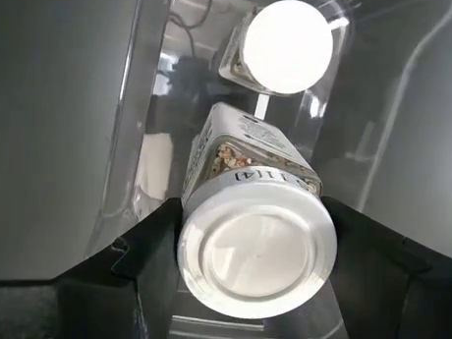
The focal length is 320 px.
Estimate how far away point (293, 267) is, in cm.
9.5
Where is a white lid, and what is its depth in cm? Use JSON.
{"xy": [289, 39], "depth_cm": 15.8}
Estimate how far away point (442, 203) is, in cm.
32.4
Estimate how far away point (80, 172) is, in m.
0.268
